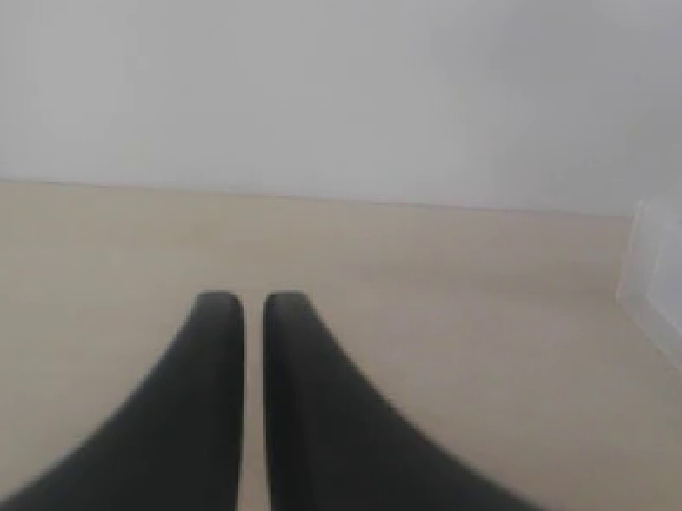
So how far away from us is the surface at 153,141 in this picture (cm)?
63.1 cm
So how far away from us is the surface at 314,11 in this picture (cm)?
58.3 cm
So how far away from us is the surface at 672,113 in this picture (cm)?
63.0 cm
